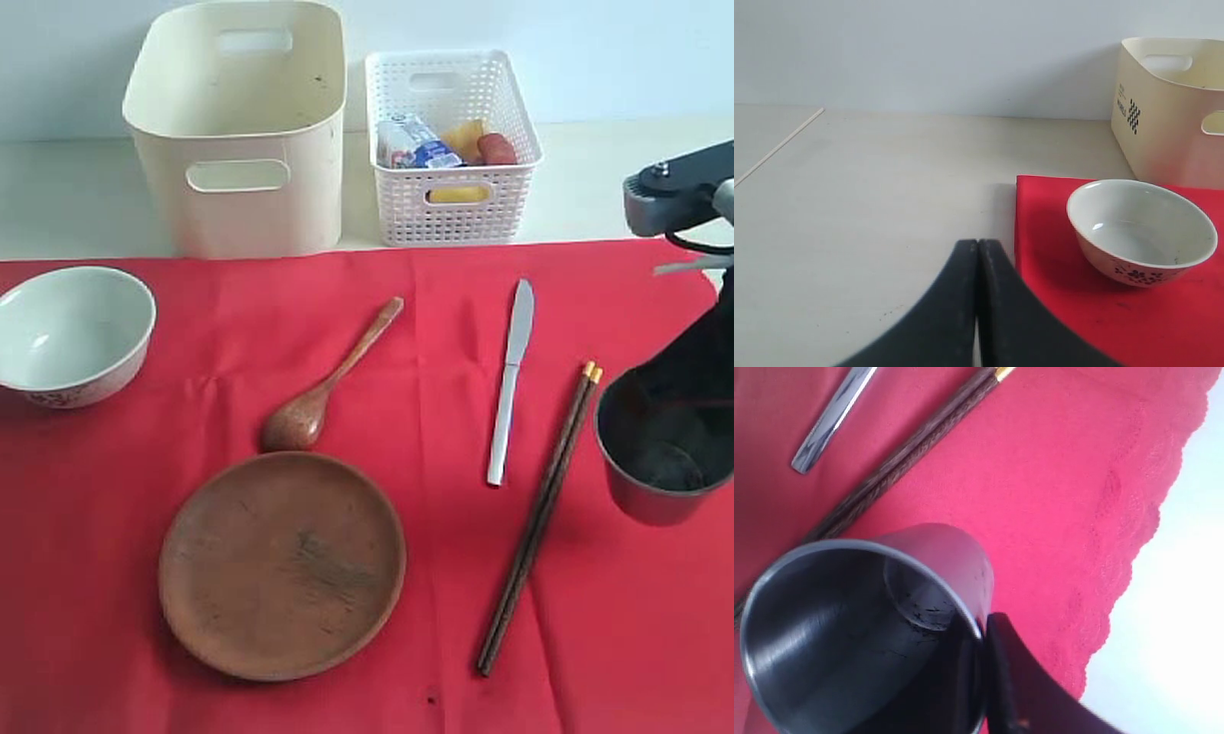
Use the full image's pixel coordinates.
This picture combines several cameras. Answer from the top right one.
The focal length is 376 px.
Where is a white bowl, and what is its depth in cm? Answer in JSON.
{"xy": [1139, 229], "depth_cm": 30.3}
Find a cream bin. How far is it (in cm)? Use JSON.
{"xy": [1175, 115], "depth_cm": 33.4}
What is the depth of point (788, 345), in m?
0.243
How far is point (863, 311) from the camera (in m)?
0.262
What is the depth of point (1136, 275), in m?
0.243
